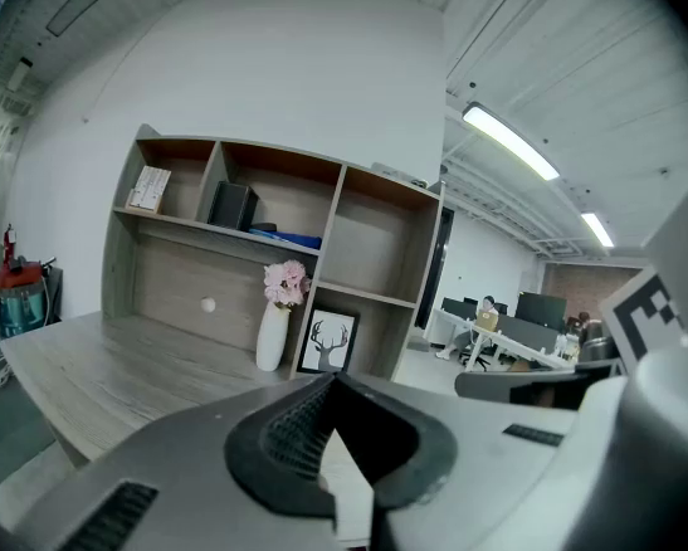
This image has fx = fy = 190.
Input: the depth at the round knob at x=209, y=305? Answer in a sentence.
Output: Measured from the camera, the round knob at x=209, y=305 is 49.1 cm away.
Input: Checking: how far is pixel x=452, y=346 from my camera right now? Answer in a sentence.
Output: From the lens, pixel x=452, y=346 is about 296.9 cm away.
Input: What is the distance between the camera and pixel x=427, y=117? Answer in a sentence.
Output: In camera coordinates, pixel x=427, y=117 has a depth of 55.4 cm.
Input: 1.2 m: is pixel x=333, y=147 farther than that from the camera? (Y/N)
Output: N.
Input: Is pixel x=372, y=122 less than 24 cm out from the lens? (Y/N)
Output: N.
